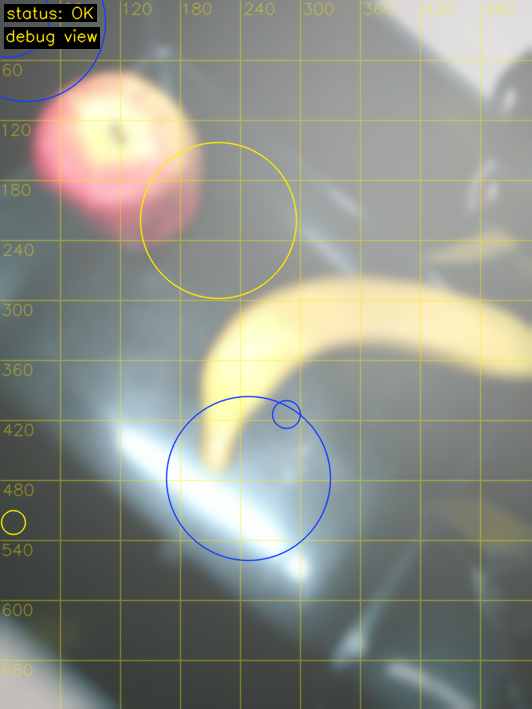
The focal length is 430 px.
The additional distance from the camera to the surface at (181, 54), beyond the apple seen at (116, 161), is 8.0 cm.
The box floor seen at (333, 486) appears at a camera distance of 23.0 cm.
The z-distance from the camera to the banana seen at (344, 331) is 18.4 cm.
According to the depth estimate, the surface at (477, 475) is 23.5 cm from the camera.
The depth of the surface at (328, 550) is 22.5 cm.
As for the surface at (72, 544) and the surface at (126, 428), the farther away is the surface at (126, 428).
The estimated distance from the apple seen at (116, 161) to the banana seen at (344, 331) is 11.5 cm.
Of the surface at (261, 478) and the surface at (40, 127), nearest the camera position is the surface at (40, 127).
